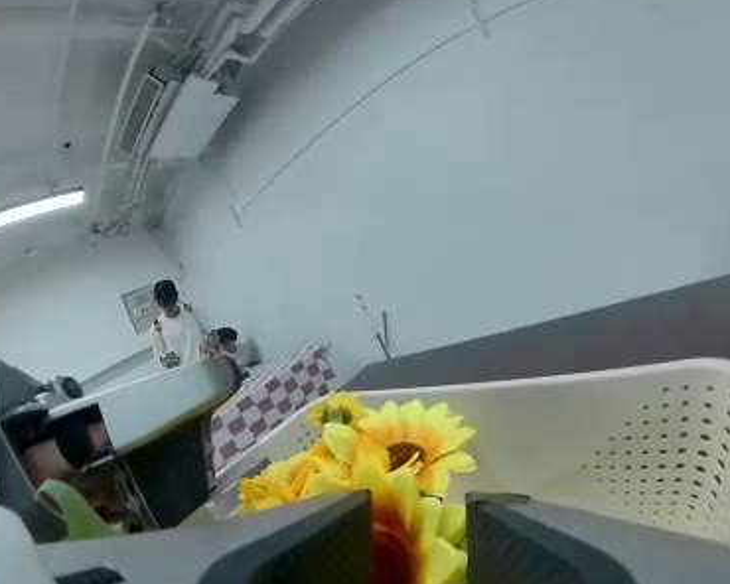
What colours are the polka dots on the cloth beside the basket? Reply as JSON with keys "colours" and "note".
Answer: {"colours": null, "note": "The cloth has no polka dots; it is checkered."}
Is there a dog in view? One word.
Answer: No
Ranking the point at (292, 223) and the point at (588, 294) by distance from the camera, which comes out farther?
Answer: The point at (292, 223).
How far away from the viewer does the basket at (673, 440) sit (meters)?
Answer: Approx. 0.09 meters.
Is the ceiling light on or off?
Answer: Switched on
